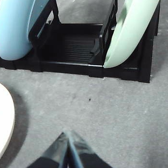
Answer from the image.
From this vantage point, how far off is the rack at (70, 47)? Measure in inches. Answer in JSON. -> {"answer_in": 16.0}
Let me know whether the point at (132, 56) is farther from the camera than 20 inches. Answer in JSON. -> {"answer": false}
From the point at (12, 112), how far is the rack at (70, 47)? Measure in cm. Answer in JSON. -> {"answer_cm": 16.8}
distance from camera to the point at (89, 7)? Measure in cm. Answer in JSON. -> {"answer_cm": 49.1}
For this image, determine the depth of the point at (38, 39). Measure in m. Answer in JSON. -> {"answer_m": 0.354}
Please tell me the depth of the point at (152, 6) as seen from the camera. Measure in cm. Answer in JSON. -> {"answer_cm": 22.6}
